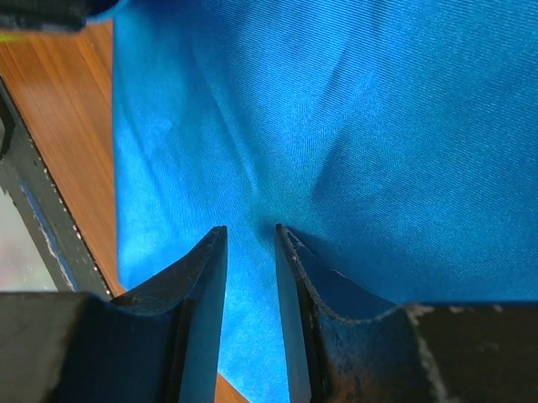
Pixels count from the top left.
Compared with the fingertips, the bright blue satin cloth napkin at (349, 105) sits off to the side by 3 cm to the right.
